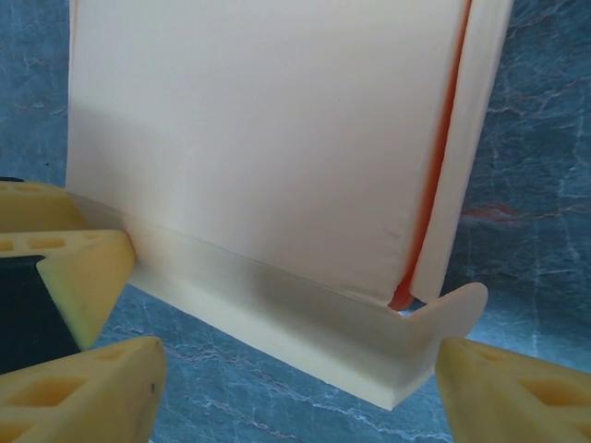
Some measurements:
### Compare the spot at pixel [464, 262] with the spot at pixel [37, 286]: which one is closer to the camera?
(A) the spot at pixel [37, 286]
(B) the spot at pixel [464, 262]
(A) the spot at pixel [37, 286]

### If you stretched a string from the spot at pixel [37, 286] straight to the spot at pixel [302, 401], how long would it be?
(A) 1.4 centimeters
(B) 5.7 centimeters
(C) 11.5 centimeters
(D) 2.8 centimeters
(C) 11.5 centimeters

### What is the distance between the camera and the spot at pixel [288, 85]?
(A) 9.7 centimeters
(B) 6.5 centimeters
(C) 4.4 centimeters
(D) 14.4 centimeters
(A) 9.7 centimeters

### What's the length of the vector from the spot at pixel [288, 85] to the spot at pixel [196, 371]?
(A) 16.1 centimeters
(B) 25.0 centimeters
(A) 16.1 centimeters

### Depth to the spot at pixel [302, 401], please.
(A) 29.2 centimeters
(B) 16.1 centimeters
(B) 16.1 centimeters

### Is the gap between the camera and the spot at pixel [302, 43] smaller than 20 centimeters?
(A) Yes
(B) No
(A) Yes

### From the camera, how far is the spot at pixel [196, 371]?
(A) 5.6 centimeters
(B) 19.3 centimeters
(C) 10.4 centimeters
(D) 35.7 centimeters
(B) 19.3 centimeters

